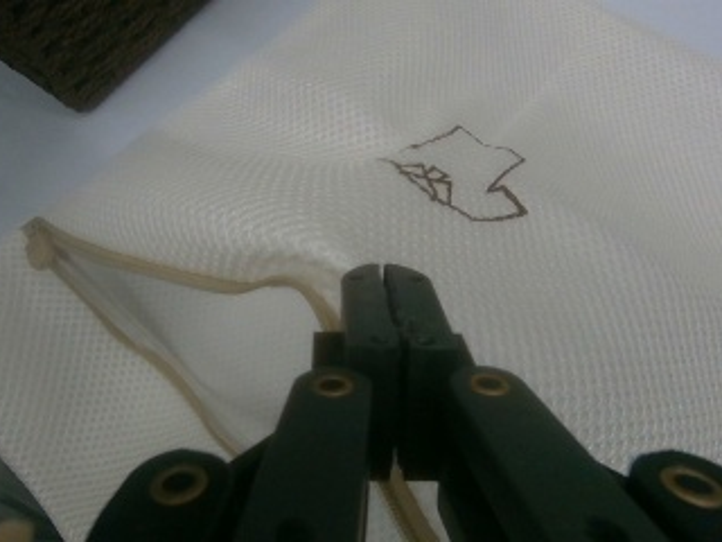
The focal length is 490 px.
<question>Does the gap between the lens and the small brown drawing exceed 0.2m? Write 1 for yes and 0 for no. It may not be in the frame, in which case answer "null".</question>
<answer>1</answer>
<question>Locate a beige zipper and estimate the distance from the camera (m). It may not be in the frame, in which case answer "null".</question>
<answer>(x=186, y=281), 0.22m</answer>
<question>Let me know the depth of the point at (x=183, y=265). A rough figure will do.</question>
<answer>0.21m</answer>
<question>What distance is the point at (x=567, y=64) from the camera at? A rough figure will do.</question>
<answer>0.28m</answer>
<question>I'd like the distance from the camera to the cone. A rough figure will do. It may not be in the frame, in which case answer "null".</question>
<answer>null</answer>
